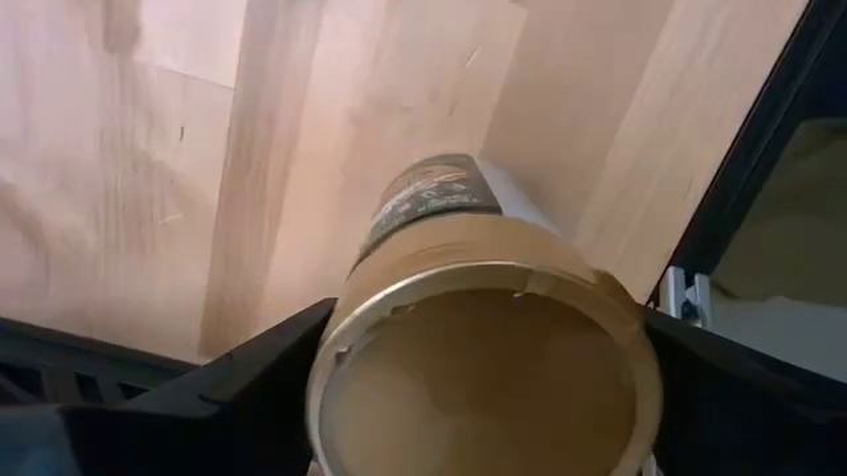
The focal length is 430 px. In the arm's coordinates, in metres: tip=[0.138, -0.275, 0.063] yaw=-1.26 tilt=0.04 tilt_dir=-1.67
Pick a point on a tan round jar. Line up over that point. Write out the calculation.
Tan round jar: at (483, 336)
Going straight down, the gripper lands at: (466, 316)
Offset right in the image: about -0.002 m
Offset up in the image: about 0.019 m, after correcting for the viewing angle (in raw pixels, the point is below the landing spot)
Image right, in the arm's axes = (cos(yaw), sin(yaw)) = (cos(-1.26), sin(-1.26)) = (0.306, -0.952)
Image up, in the arm's axes = (-sin(yaw), cos(yaw)) = (0.952, 0.306)
Move = offset right * image right + offset up * image up = -0.002 * (0.306, -0.952) + 0.019 * (0.952, 0.306) = (0.017, 0.008) m
New position = tip + move = (0.138, -0.275) + (0.017, 0.008) = (0.155, -0.267) m
Distance to move = sqrt(0.017^2 + 0.008^2) = 0.019 m
Lined up before moving (within 0.02 m)? 0.019 < 0.02, so yes
